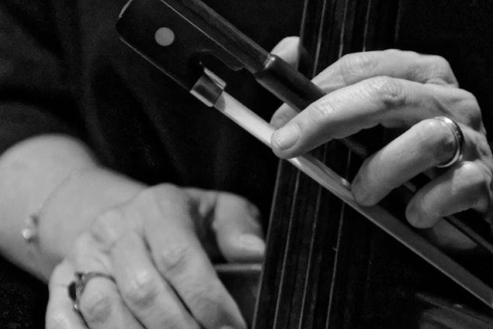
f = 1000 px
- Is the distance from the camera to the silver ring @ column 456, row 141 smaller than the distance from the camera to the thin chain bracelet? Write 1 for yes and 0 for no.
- 1
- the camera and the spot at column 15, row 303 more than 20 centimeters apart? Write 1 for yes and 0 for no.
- 1
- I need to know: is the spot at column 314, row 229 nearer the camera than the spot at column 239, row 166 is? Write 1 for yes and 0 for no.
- 1
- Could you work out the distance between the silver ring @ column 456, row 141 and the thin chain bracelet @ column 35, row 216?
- 25.6 centimeters or so.
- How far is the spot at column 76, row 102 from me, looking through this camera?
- The depth is 61.1 centimeters.
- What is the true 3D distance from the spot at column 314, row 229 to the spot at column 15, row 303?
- 21.0 centimeters
